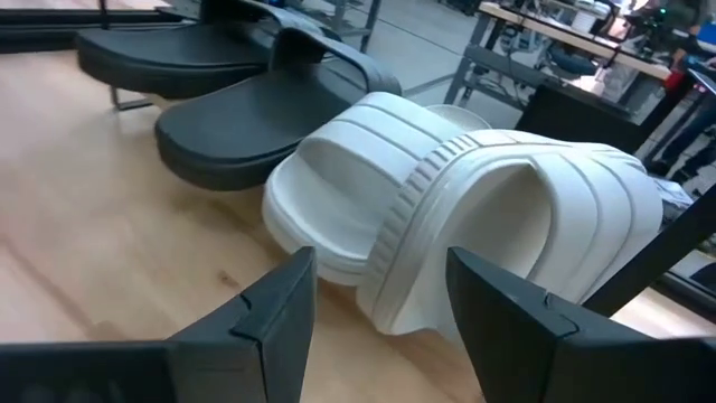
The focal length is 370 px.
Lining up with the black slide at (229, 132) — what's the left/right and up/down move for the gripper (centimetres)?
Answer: Left: 9.3 cm / up: 1.2 cm
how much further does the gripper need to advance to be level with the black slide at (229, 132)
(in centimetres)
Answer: 14.3 cm
